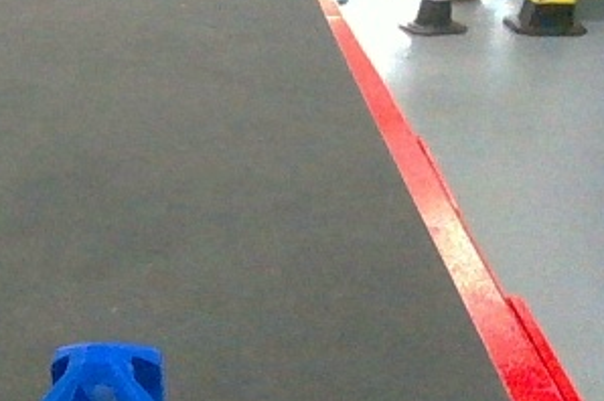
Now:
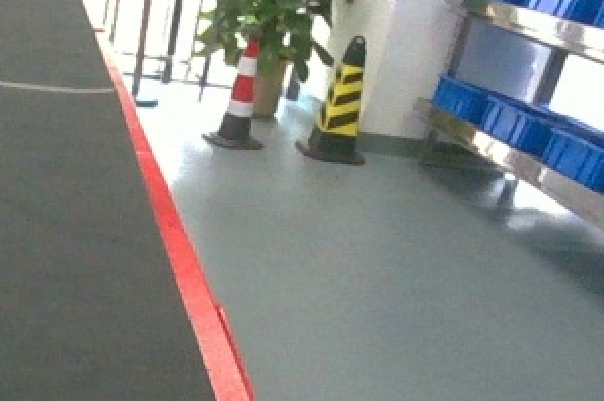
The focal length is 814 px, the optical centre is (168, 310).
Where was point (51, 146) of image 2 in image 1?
[241, 20]
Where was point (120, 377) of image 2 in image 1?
[322, 202]
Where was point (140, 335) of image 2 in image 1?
[340, 167]
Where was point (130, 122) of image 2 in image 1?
out of view
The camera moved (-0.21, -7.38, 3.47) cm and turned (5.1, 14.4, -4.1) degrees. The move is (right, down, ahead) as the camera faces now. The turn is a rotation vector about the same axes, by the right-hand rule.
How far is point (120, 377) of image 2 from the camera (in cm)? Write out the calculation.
Match in image 1: (322, 202)
Lens distortion: small
With the camera's turn undone = (322, 202) rotated by (-5.1, -14.4, 4.1) degrees = (120, 280)
Parallax in y = 280 - 377 = -97 px
Pixels from centre = 280 - 310 = -30 px
Depth = (focal length * move down - pixels from centre * move ahead) / parallax = (814 * (-7.38) - (-30) * 3.47) / (-97) = (-6007.32 - (-104.1)) / (-97) = -5903.22 / (-97) = 60.9 cm
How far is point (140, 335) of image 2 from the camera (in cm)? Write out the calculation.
Match in image 1: (340, 167)
Lens distortion: small
With the camera's turn undone = (340, 167) rotated by (-5.1, -14.4, 4.1) degrees = (139, 248)
Parallax in y = 248 - 335 = -87 px
Pixels from centre = 248 - 310 = -62 px
Depth = (focal length * move down - pixels from centre * move ahead) / parallax = (814 * (-7.38) - (-62) * 3.47) / (-87) = (-6007.32 - (-215.14)) / (-87) = -5792.18 / (-87) = 66.6 cm
